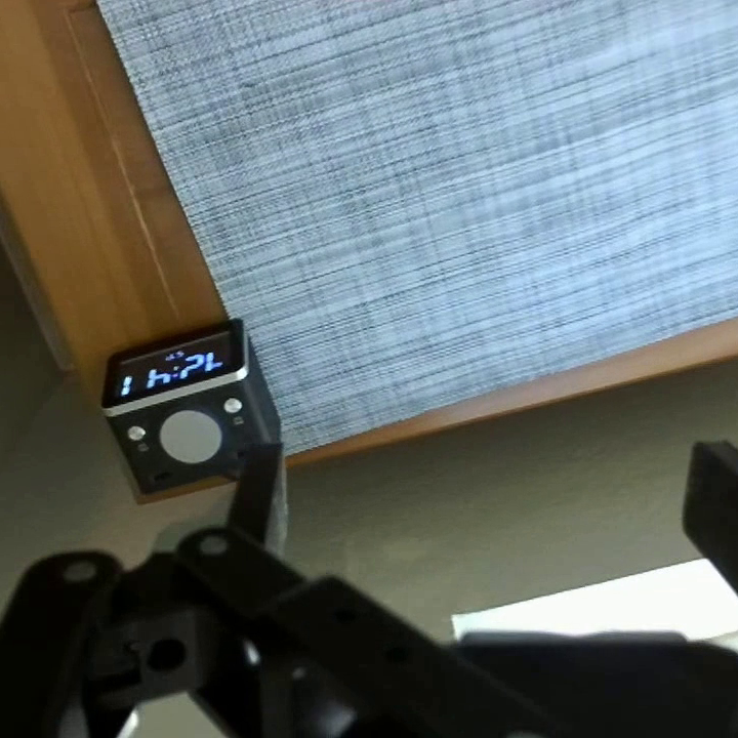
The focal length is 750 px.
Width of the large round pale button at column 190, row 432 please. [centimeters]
4.0 centimeters.

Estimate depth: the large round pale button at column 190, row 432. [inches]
19.3 inches.

